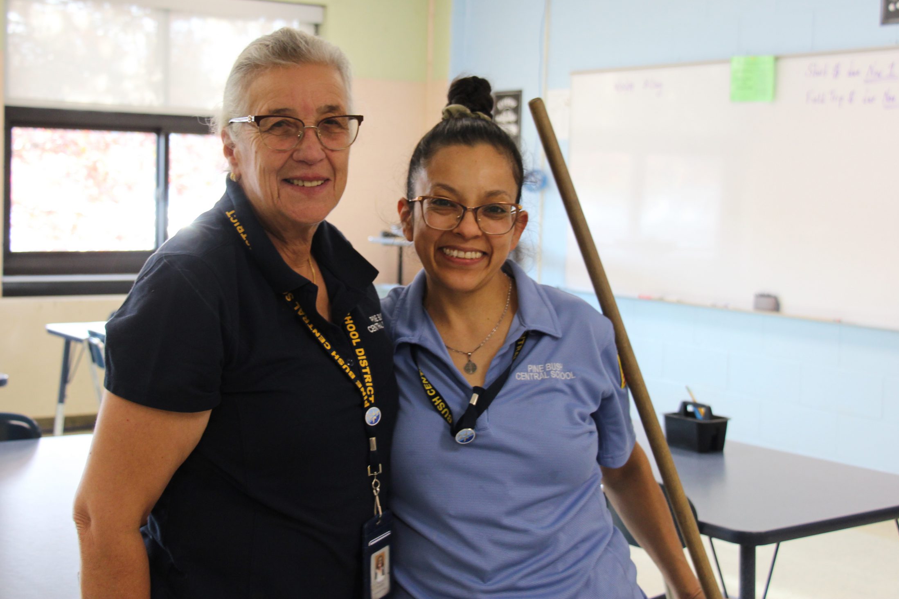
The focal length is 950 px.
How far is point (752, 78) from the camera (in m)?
4.648
